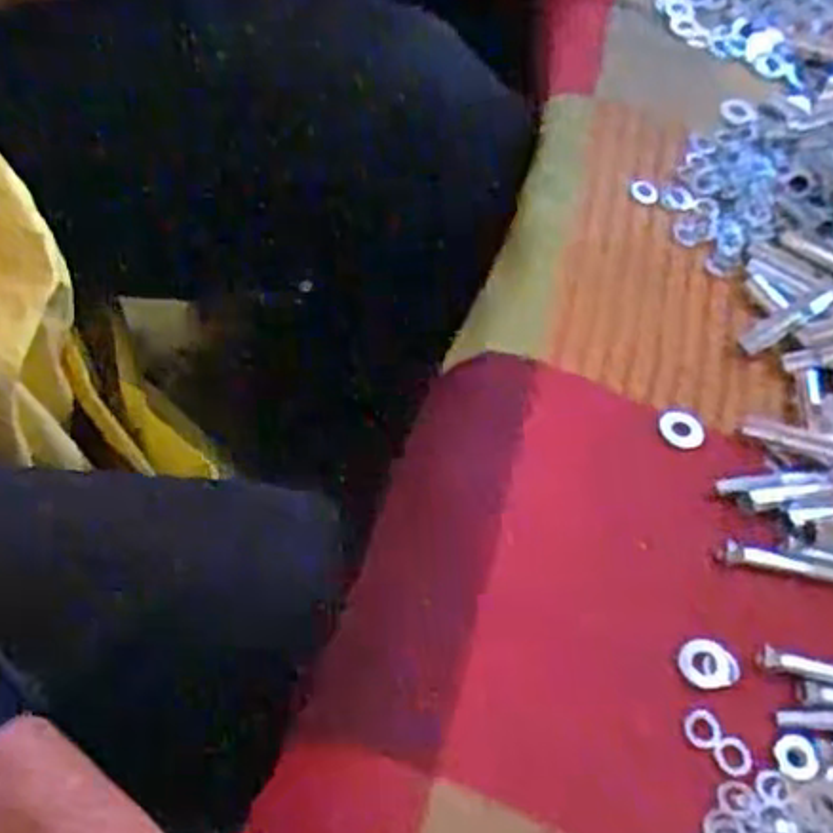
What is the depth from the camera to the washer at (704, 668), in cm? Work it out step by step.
Edges: (676, 665), (740, 665)
True size across the view ≈ 2.2 cm
Apparent size = 740 − 676 = 64 px
Focal length ≈ 1160 px
Distance = focal length × true size / apparent size = 1160 × 2.2 / 64 = 39.9 cm
